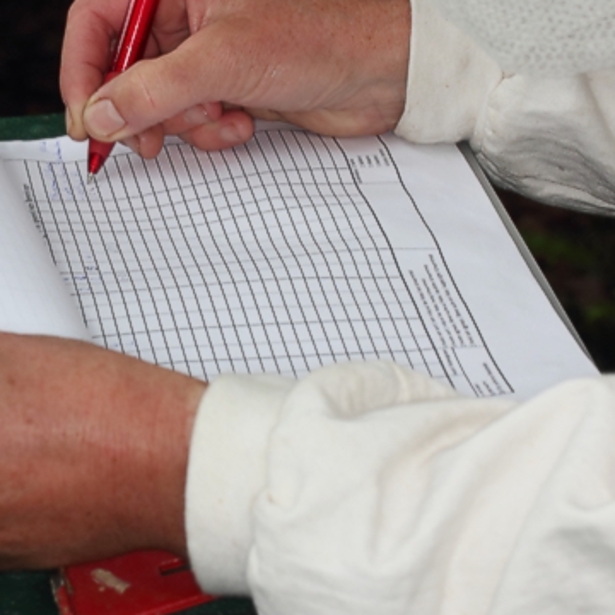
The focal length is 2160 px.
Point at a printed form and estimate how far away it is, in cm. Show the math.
Position in the image: (296, 260)
Endpoints: (29, 209), (552, 306)
Apparent size = sqrt((552 - 29)**2 + (306 - 209)**2) = 532 px
Real size ~ 19.5 cm
Distance from the camera = focal length * real size / apparent size = 2160 * 19.5 / 532 = 79.2 cm
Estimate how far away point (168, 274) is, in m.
0.78
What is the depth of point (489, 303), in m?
0.77
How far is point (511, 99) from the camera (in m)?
0.85
